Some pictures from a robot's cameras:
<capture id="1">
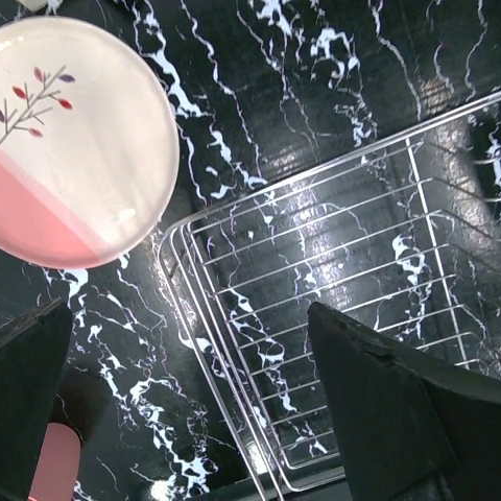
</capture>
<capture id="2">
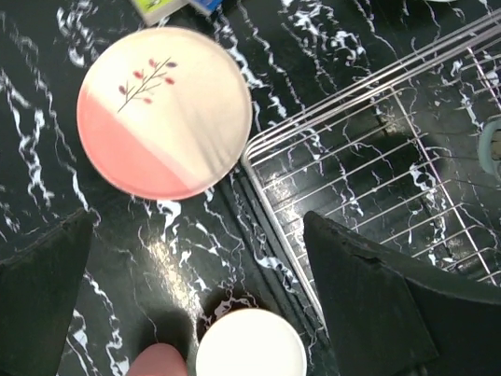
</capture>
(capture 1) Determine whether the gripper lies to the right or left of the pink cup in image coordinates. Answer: right
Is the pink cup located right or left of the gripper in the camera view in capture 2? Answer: left
